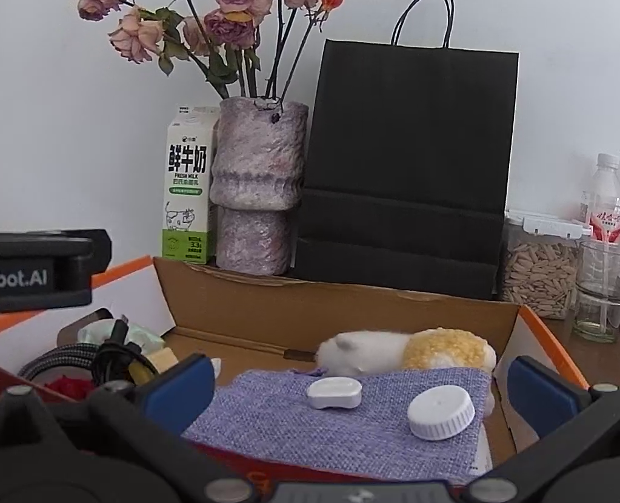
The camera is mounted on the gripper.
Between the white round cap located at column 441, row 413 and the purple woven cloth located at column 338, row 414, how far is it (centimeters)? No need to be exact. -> I get 6 centimeters.
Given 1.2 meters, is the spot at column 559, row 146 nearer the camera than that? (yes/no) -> Yes.
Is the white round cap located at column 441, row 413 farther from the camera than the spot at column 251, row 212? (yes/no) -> No.
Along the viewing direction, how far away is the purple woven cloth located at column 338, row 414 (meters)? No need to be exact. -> Depth: 0.21 meters.
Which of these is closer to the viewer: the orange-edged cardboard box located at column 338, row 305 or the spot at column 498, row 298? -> The orange-edged cardboard box located at column 338, row 305 is the nearer one.
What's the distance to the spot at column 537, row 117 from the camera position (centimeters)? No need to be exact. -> The depth is 57 centimeters.
